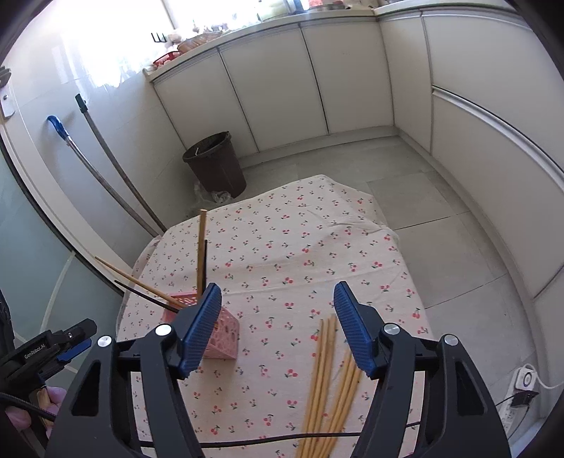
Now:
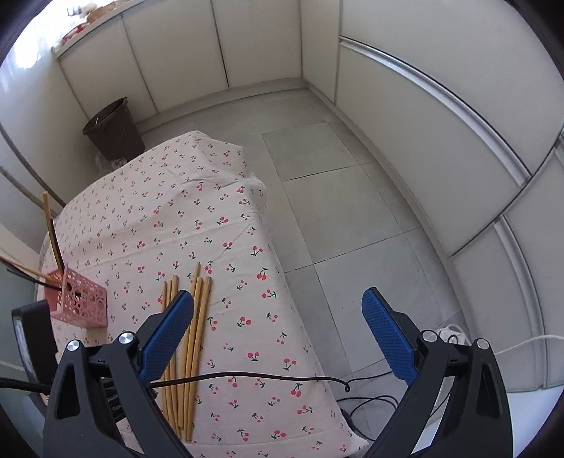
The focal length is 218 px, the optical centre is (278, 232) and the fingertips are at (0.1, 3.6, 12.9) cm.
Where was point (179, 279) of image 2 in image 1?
[337, 317]
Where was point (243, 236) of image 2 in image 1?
[397, 280]
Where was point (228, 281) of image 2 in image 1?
[387, 320]
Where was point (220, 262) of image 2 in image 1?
[379, 302]
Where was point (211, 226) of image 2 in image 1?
[366, 269]
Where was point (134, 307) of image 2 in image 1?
[279, 343]
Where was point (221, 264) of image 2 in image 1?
[380, 304]
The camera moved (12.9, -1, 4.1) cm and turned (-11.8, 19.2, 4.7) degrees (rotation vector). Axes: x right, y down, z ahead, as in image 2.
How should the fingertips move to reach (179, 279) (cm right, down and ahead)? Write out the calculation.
In image 1: (337, 317)
Lens distortion: too large to triangulate
Depth ≈ 28.1 cm
Right of the camera ≈ -13.9 cm
Down from the camera ≈ 6.6 cm
From the fingertips = (right, down, depth) − fingertips = (-13.9, 6.6, 28.1) − (0.1, 3.6, 12.9) = (-14.0, 3.0, 15.2) cm
If I closed now, would that point be between the fingertips? no
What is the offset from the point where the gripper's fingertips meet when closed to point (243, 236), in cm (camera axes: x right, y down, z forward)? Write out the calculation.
In image 1: (397, 280)
Lens distortion: too large to triangulate
Depth ≈ 30.7 cm
Right of the camera = (x − centre x) × depth ÷ focal length = (243 − 278) × 30.7 ÷ 218 = -4.9 cm
Down from the camera = (y − centre y) × depth ÷ focal length = (236 − 232) × 30.7 ÷ 218 = 0.6 cm
From the fingertips = (right, down, depth) − fingertips = (-4.9, 0.6, 30.7) − (0.1, 3.6, 12.9) = (-5.0, -3.0, 17.8) cm
If I closed now, would that point be between the fingertips? no
